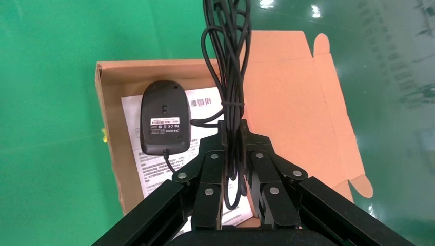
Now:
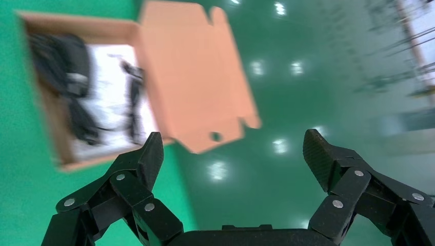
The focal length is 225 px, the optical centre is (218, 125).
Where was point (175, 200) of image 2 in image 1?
out of view
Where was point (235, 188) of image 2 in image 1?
out of view
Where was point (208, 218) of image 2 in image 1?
out of view
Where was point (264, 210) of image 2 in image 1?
out of view
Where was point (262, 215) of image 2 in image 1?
out of view
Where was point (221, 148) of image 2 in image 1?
hidden
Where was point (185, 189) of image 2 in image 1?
out of view
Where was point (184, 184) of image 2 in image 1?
out of view
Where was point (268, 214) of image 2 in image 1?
out of view
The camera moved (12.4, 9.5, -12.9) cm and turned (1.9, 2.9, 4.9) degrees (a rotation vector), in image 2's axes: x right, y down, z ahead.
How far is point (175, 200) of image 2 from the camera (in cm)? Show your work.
Match in image 1: out of view, so can't triangulate
Depth by eye ≈ 37.4 cm
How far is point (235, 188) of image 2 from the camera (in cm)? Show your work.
Match in image 1: out of view, so can't triangulate
Depth by eye ≈ 45.1 cm
